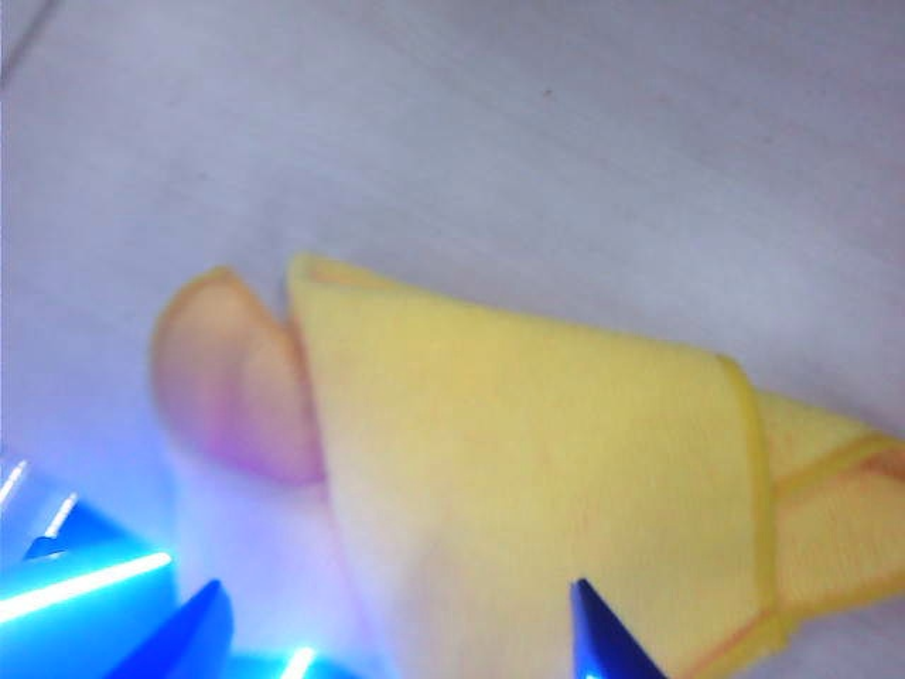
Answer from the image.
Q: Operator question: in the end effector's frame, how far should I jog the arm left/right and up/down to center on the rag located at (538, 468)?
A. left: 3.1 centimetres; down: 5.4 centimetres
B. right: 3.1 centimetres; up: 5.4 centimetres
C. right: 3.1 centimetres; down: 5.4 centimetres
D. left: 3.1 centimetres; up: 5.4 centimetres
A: C
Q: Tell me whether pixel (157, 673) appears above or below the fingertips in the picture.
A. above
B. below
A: B
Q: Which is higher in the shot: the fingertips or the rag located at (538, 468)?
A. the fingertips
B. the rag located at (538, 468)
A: B
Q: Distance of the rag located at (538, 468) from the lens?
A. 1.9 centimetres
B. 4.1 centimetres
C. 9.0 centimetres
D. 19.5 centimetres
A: D
